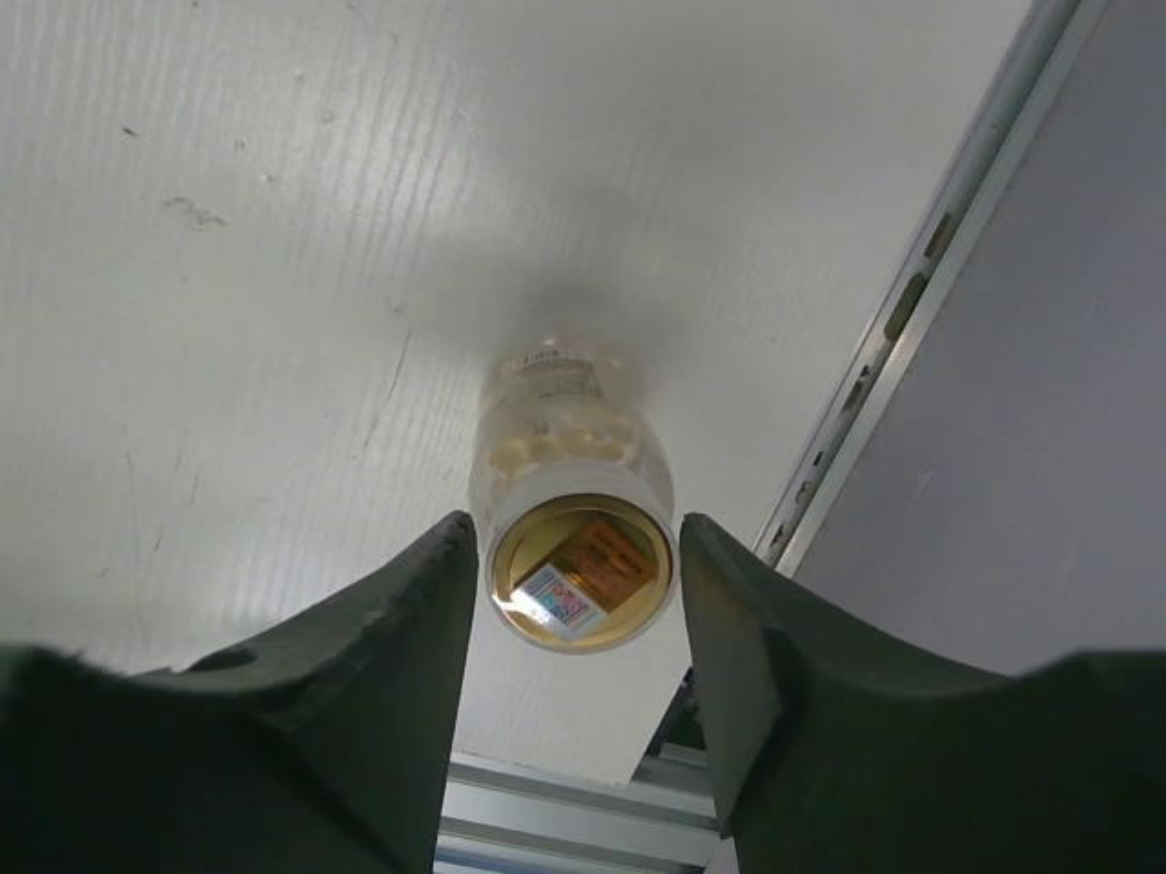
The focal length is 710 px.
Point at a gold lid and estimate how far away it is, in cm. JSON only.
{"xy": [556, 523], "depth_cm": 13.9}
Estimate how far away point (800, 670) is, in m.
0.070
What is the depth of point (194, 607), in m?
0.243
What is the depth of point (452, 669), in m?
0.120
